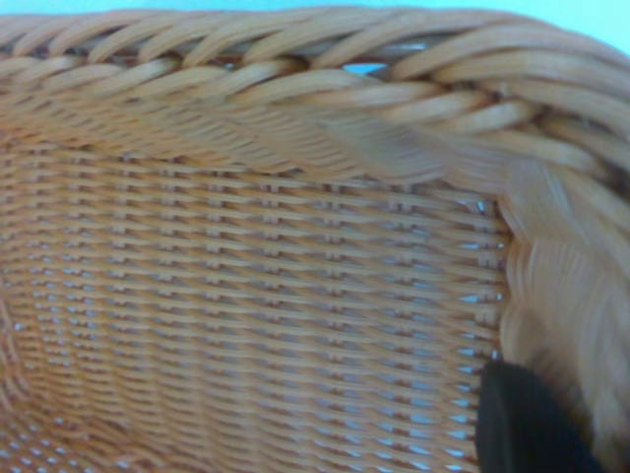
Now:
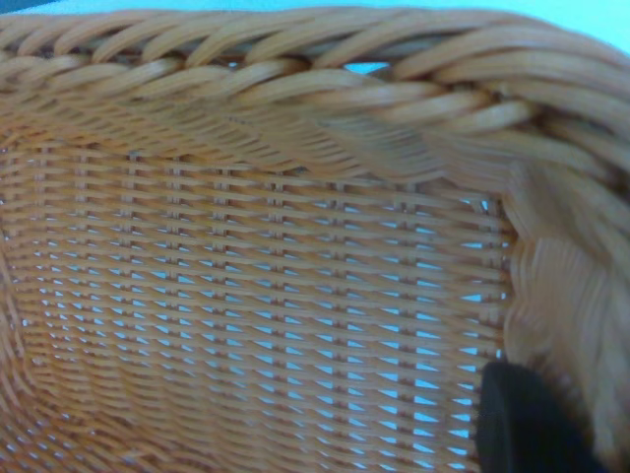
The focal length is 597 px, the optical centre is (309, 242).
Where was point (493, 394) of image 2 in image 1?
on the gripper
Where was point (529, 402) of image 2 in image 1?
on the gripper
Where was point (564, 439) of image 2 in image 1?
on the gripper
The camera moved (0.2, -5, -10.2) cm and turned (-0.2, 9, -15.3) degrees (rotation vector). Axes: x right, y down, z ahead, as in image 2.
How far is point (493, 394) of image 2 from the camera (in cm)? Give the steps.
Match in image 1: it moves with the camera, so can't triangulate
Depth by eye ≈ 11.5 cm
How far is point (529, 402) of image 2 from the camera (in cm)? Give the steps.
Match in image 1: it moves with the camera, so can't triangulate
Depth by eye ≈ 10.4 cm
